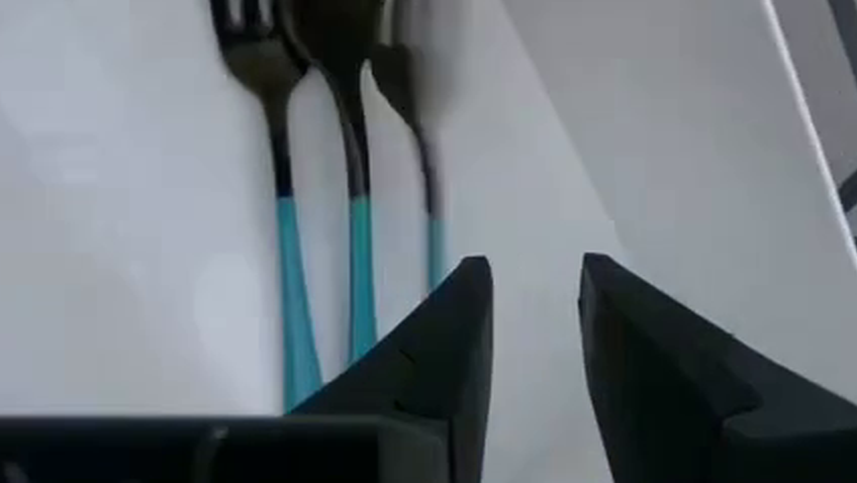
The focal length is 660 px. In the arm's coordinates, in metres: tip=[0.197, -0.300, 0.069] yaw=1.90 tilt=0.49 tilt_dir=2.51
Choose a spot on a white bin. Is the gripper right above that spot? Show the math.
White bin: at (61, 271)
Going straight down, the gripper lands at: (422, 219)
Gap right in the picture: about -0.081 m
Gap up in the picture: about -0.007 m
Picture right, in the arm's axes = (cos(yaw), sin(yaw)) = (cos(1.90), sin(1.90)) = (-0.323, 0.946)
Picture up, in the arm's axes = (-sin(yaw), cos(yaw)) = (-0.946, -0.323)
Move = gap right * picture right + gap up * picture up = -0.081 * (-0.323, 0.946) + (-0.007) * (-0.946, -0.323) = (0.033, -0.074) m
New position = tip + move = (0.197, -0.300) + (0.033, -0.074) = (0.230, -0.374) m
Length of the move = sqrt(0.033^2 + (-0.074)^2) = 0.081 m
Lined up (within 0.02 m)? 0.081 >= 0.02, so no
